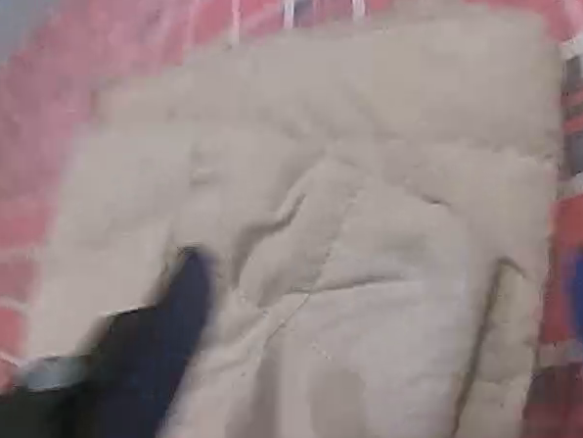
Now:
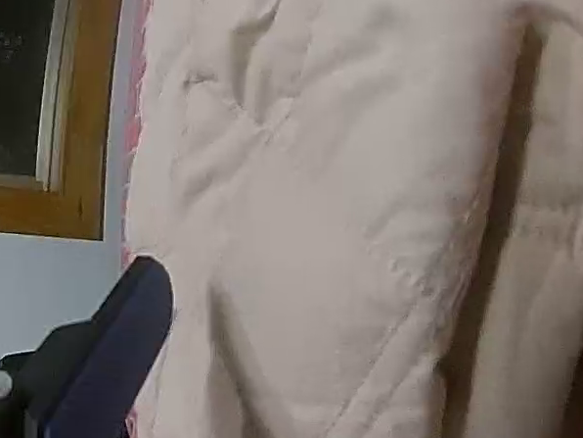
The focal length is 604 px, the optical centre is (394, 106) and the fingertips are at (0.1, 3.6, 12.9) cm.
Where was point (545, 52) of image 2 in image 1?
[499, 286]
